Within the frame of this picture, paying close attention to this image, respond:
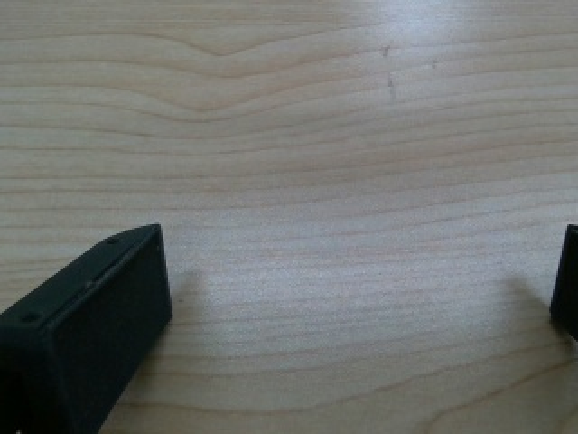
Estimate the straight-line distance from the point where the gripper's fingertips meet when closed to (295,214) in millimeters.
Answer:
20

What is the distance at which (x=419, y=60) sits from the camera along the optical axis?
0.134 metres

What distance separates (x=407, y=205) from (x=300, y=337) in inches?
1.86

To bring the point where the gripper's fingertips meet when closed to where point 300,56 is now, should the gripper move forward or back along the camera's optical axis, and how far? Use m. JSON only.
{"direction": "forward", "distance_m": 0.027}

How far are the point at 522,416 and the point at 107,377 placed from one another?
8.7 cm

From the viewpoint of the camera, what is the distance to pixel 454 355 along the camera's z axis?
0.299ft

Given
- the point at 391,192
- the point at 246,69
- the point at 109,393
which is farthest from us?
the point at 246,69

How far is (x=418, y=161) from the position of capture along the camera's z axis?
11.6 centimetres

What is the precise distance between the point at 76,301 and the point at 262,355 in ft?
0.151

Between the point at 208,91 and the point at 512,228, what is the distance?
0.342 ft

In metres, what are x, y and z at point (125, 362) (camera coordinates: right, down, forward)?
(-0.030, 0.027, 0.074)

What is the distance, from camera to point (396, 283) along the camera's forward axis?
0.329ft

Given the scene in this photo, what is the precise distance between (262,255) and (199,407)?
39mm

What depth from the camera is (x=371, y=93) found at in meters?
0.129

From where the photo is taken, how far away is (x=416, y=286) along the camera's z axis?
0.326 ft

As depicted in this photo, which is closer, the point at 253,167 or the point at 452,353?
the point at 452,353

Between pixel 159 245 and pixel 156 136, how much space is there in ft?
0.178

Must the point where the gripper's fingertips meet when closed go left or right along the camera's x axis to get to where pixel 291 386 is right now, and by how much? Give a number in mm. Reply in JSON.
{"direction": "left", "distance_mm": 20}

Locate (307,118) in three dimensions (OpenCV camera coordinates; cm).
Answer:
(0.6, -3.2, 12.6)

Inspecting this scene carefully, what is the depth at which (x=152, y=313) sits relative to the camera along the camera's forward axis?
0.268ft

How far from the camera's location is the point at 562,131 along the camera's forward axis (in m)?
0.117

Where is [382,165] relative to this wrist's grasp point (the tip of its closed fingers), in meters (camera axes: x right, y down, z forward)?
(0.008, -0.022, 0.005)

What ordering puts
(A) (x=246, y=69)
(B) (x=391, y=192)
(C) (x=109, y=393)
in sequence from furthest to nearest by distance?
(A) (x=246, y=69)
(B) (x=391, y=192)
(C) (x=109, y=393)

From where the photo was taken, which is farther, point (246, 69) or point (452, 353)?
point (246, 69)

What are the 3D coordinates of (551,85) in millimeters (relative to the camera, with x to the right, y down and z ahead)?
(90, -45, 125)

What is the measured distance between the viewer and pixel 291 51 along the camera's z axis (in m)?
0.140
